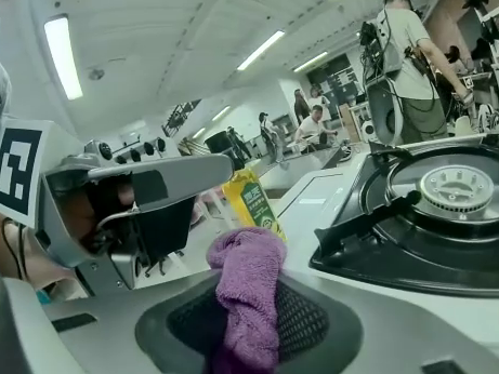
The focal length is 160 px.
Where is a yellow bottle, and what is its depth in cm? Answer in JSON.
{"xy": [244, 192], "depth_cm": 22.8}
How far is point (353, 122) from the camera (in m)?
3.149
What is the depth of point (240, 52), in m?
3.142
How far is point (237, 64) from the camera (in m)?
3.637
